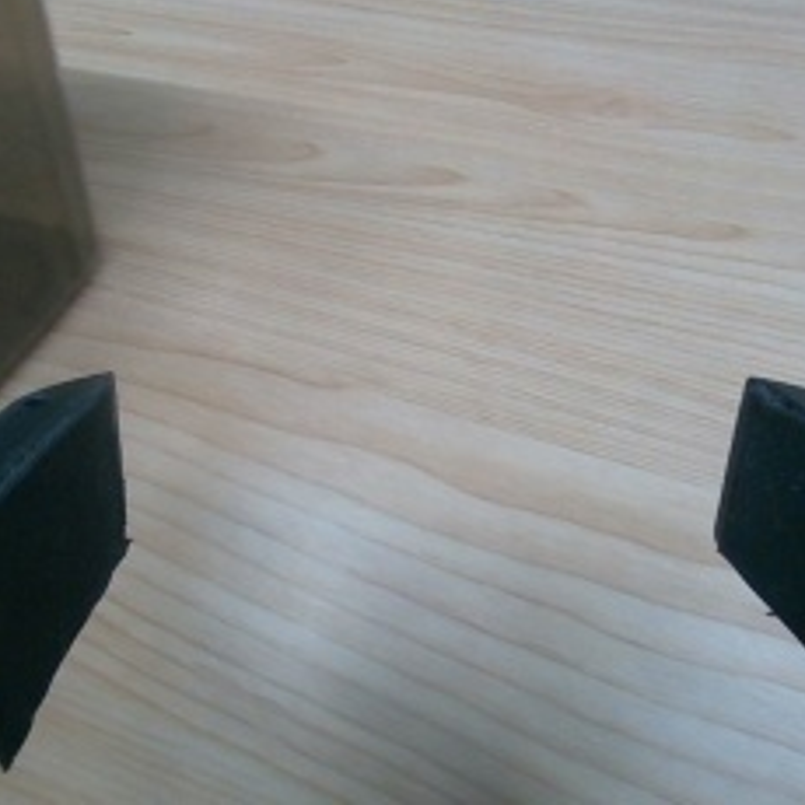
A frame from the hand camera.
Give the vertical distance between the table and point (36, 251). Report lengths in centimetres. 2.1
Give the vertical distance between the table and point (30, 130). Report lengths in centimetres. 4.6
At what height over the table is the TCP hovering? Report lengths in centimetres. 5.0
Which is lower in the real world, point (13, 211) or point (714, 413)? point (714, 413)
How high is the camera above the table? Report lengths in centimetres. 13.9
